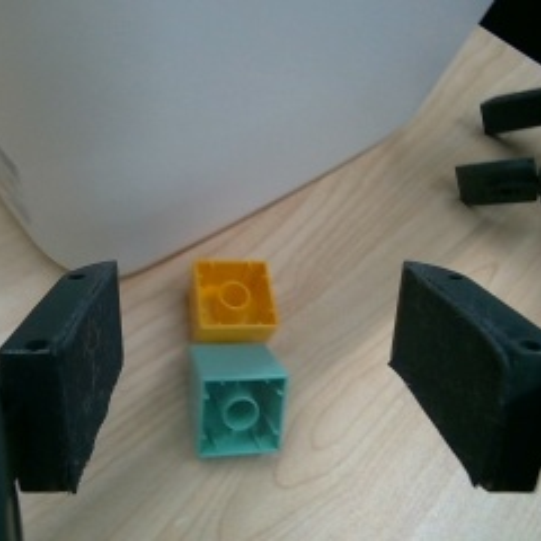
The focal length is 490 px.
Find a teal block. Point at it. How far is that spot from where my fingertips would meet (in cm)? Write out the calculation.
Where the fingertips would meet: at (254, 303), depth ~ 11.4 cm
Teal block: at (240, 377), depth ~ 16.9 cm
Ahead = object depth - fingertip depth = 16.9 - 11.4 = 5.5 cm
Right of the fingertips ~ 0.0 cm
Down from the fingertips ~ 2.9 cm
Total distance = sqrt(ahead**2 + right**2 + down**2) = sqrt(5.5**2 + 0.0**2 + 2.9**2) = 6.2 cm
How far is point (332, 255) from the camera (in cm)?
24.7
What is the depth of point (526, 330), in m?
0.073
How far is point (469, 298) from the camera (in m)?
0.083
